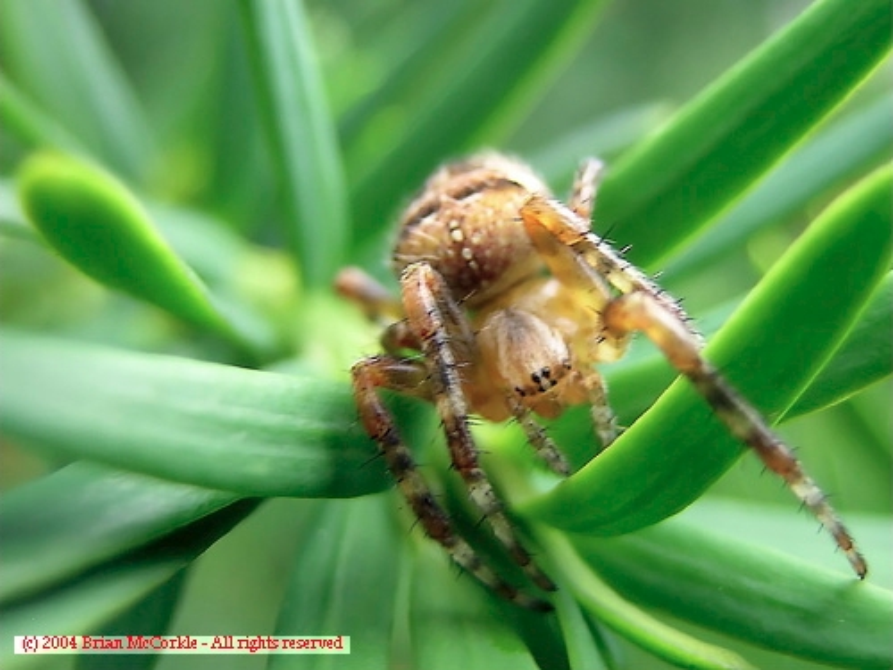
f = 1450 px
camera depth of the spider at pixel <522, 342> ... 33 mm
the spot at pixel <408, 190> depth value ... 37 mm
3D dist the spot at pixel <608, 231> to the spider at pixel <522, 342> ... 3 mm
